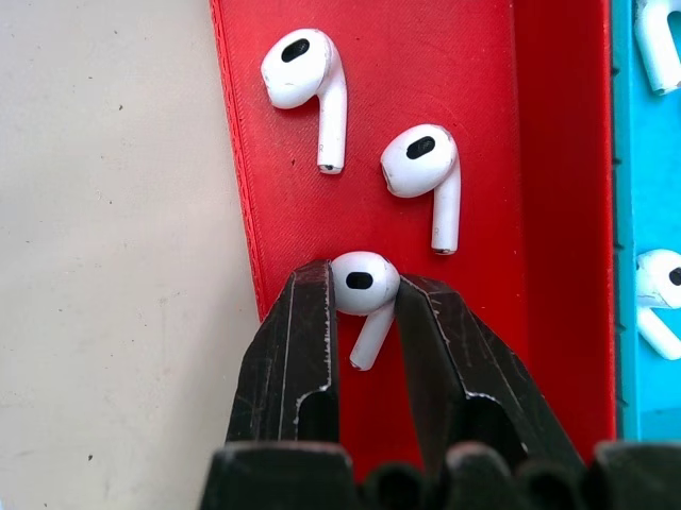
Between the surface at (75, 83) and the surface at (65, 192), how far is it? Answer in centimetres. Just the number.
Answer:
2.7
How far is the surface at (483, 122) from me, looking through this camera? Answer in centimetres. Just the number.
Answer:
10.2
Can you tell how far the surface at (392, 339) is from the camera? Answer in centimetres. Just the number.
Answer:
11.0
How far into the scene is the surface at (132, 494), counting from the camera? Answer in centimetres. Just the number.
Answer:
11.4
